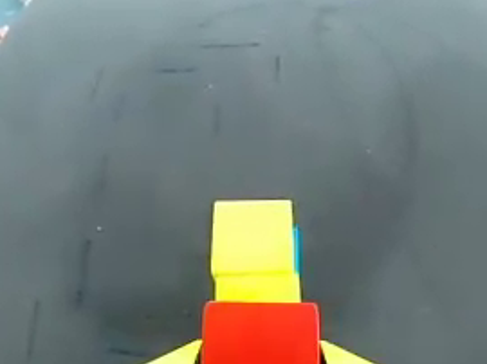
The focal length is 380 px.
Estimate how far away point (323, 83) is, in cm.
30.8
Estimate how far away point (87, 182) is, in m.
0.263
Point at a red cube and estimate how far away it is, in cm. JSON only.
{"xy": [260, 357], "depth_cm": 10.2}
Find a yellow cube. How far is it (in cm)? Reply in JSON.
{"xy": [253, 240], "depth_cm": 14.2}
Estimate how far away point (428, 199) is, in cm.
25.3
